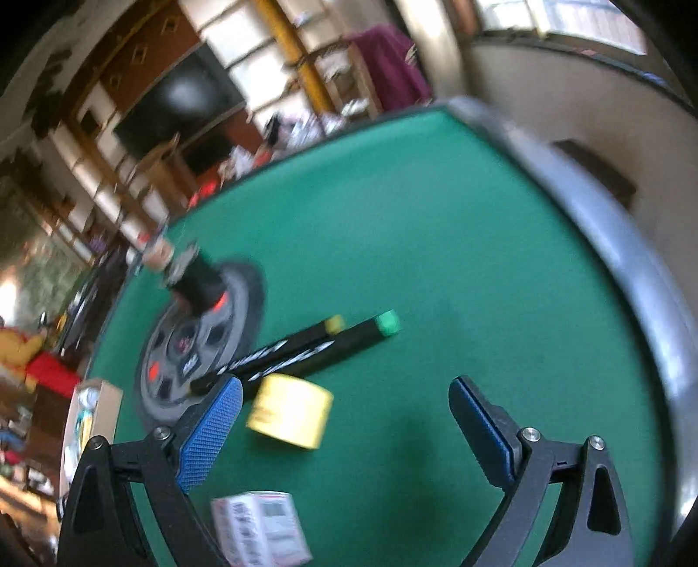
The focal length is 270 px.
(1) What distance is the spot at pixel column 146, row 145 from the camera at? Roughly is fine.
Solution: about 61 in
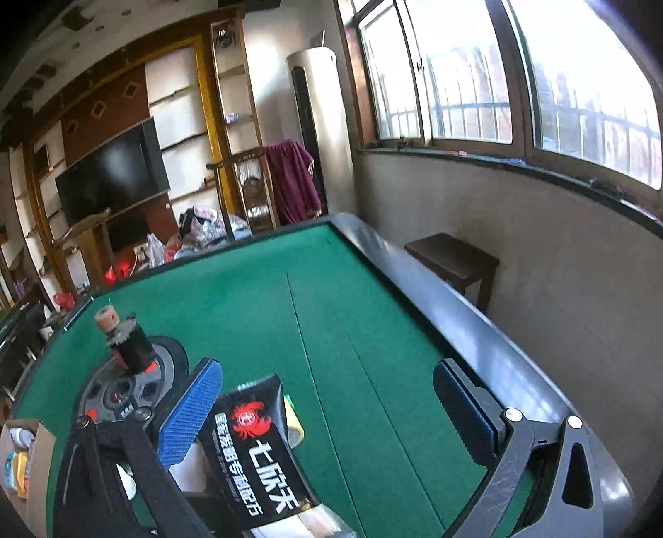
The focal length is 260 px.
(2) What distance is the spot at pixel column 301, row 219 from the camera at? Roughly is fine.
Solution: about 45 in
